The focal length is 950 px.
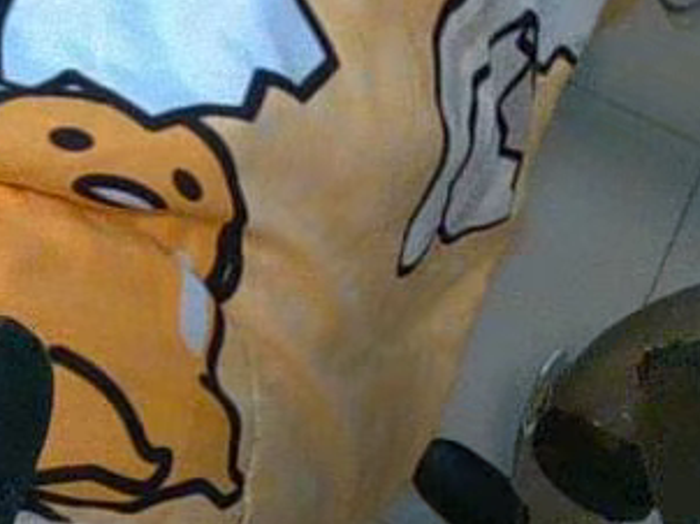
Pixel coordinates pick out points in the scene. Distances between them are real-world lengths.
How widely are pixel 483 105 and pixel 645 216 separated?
618 mm

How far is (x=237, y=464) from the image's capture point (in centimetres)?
33.1

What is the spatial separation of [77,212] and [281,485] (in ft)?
0.50

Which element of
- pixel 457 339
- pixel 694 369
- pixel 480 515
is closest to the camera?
pixel 694 369

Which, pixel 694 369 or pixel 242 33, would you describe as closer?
pixel 694 369

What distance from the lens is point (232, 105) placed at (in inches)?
11.65

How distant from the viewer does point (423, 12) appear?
0.37 metres

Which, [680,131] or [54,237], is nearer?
[54,237]

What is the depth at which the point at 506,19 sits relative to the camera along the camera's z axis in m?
0.42

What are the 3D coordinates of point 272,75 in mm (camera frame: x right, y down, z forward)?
(-26, -60, 308)

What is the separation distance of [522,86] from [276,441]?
21.3cm

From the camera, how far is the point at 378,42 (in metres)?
0.35

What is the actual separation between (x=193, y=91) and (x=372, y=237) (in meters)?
0.11

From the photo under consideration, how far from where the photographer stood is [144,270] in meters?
0.28

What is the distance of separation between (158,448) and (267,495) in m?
0.08

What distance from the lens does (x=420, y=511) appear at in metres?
0.85

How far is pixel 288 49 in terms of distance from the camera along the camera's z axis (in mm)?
315

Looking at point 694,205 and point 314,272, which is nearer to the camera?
point 314,272

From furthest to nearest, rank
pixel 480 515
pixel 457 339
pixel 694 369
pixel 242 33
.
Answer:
pixel 480 515 > pixel 457 339 > pixel 242 33 > pixel 694 369

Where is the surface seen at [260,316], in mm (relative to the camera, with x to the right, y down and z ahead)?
(-31, 19, 324)

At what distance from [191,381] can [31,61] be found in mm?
111

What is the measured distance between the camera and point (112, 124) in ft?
0.89

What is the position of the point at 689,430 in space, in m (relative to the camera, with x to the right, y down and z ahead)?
(0.033, 0.017, 0.095)
